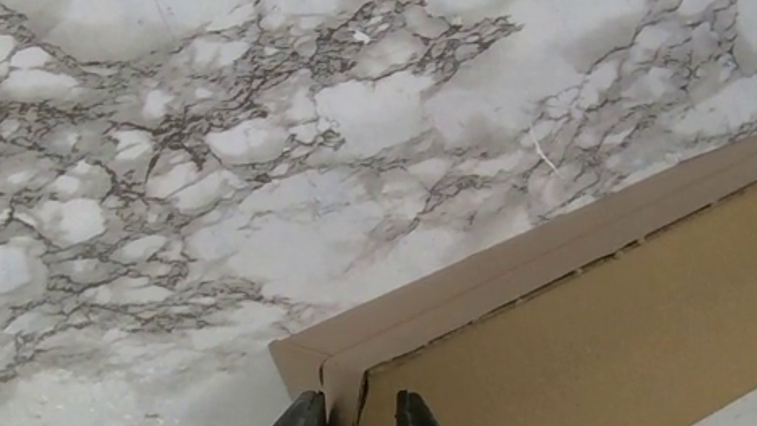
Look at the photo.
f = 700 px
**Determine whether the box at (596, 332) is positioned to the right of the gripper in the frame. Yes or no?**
Yes.

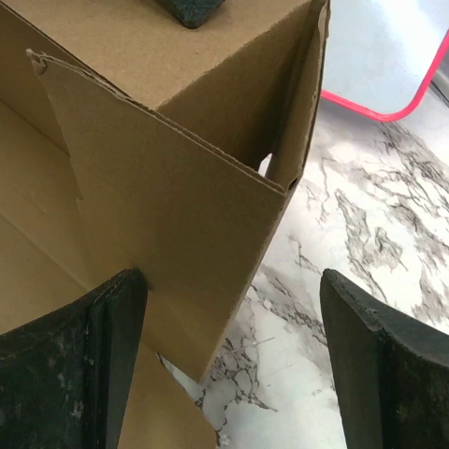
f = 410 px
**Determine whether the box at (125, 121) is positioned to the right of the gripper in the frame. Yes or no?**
No.

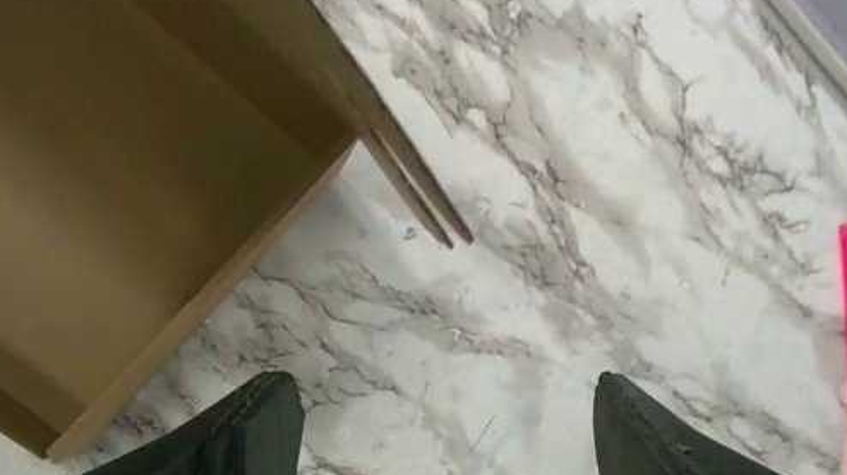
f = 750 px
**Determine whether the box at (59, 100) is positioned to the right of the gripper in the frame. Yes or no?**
No.

